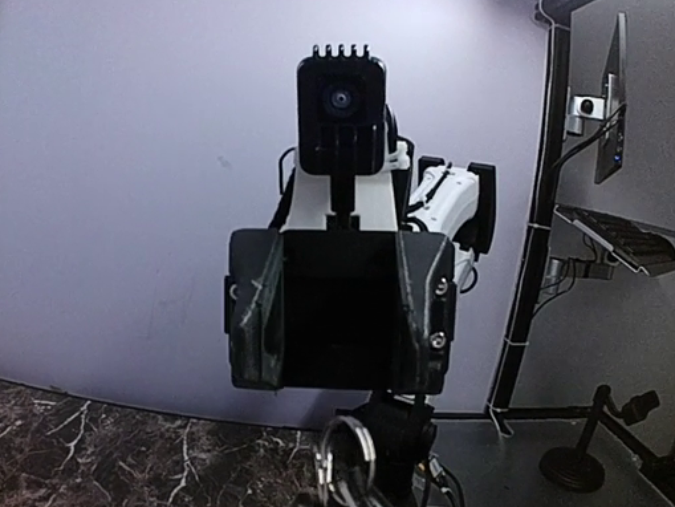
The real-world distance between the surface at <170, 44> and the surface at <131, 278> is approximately 38 cm.
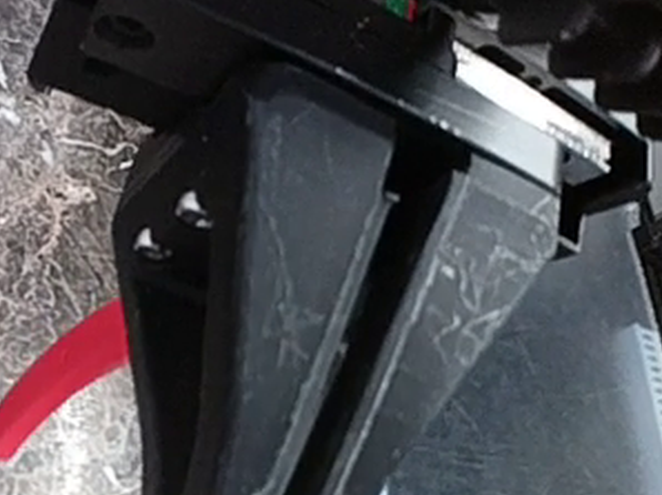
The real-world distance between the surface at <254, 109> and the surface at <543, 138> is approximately 5 cm.
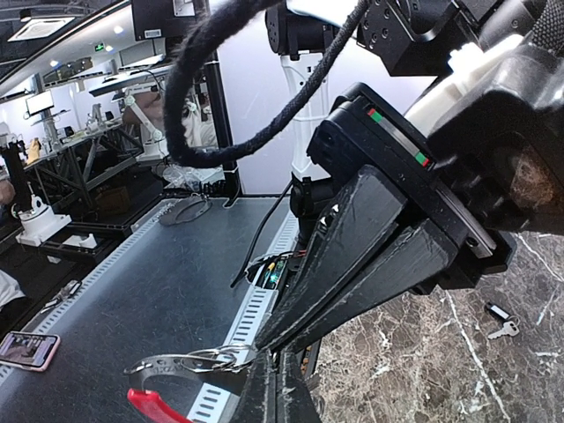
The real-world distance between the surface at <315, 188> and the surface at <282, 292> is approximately 17 cm.
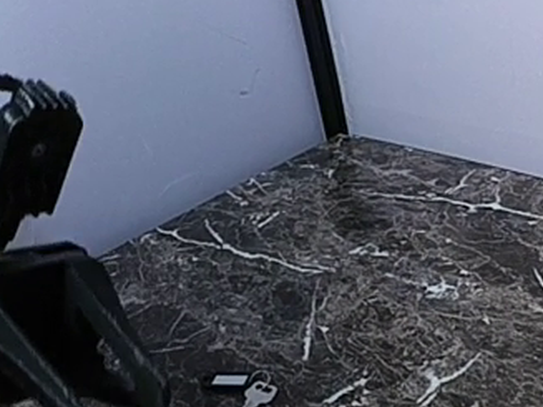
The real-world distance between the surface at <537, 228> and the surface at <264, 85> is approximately 49 cm.
